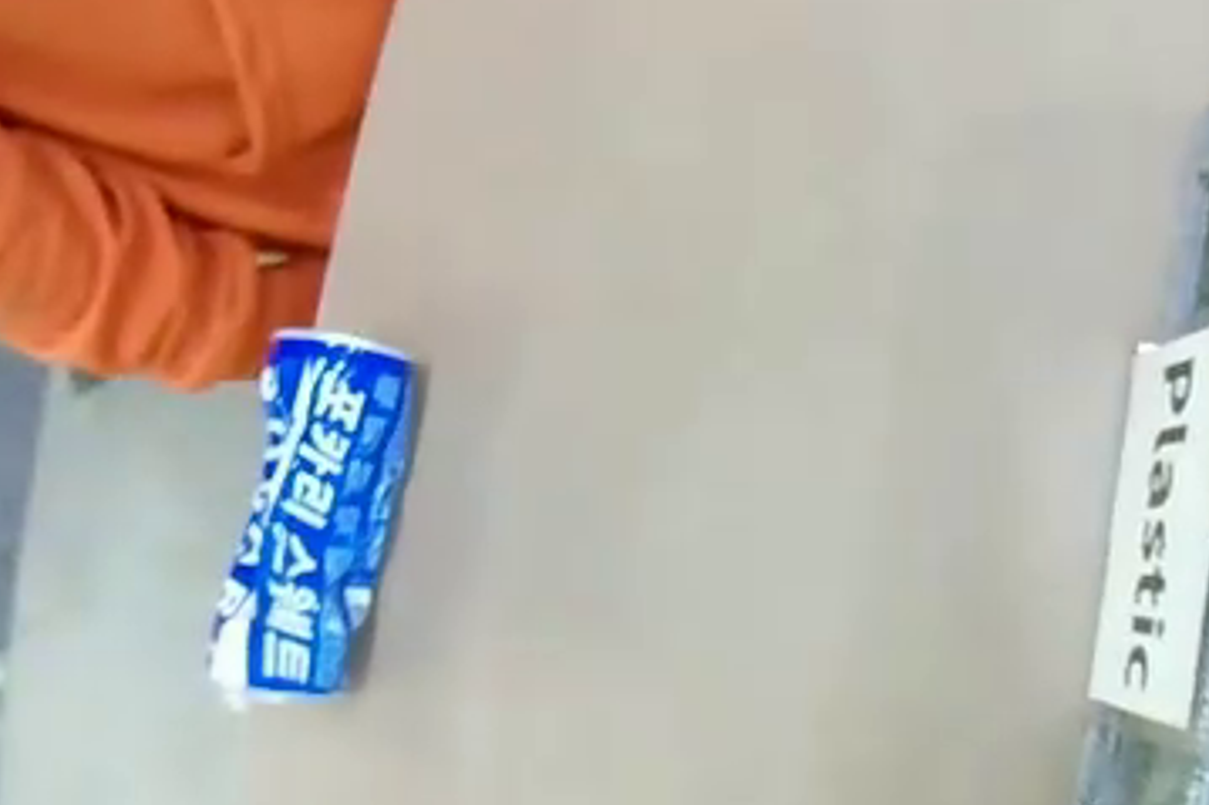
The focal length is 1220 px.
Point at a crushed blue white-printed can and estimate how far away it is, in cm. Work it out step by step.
Pixel: (341, 399)
Opposite edges: (282, 694), (351, 337)
Apparent span = sqrt((351 - 282)**2 + (694 - 337)**2) = 364 px
Real span ~ 12.3 cm
Depth = focal length * real span / apparent span = 1220 * 12.3 / 364 = 41.2 cm
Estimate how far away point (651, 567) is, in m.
0.41
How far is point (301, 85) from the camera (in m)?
0.50
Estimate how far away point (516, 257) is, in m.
0.43
